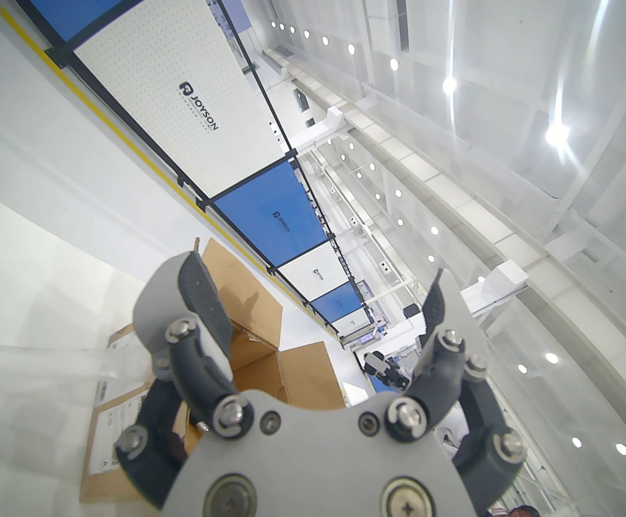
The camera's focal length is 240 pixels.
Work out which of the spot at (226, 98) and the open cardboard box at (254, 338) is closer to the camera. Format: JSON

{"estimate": "open cardboard box at (254, 338)"}

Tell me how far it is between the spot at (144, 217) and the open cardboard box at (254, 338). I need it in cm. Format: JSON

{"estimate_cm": 153.2}

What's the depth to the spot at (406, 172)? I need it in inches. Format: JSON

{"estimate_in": 269.0}

